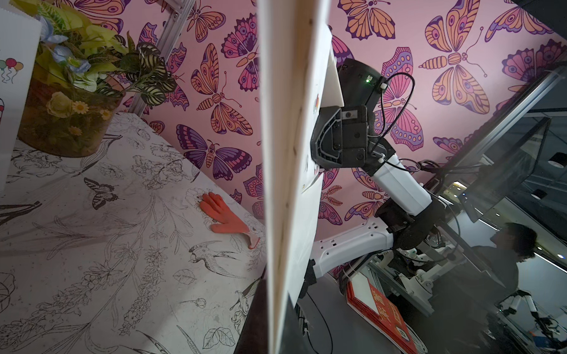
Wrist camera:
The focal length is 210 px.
Q1. What is the distance between the camera and the point at 426,14 in inches? A rough figure will do. Tell me briefly.
A1. Around 24 inches.

Q2. Nearer to camera: the point at 126,29, or the point at 145,295? Tell me briefly.
A2. Closer: the point at 145,295

Q3. How much extra distance from the camera does the point at 353,178 have compared with the point at 88,132 in inches? A rough figure will do. Answer in a sentence.
A3. The point at 353,178 sits 11 inches further back.

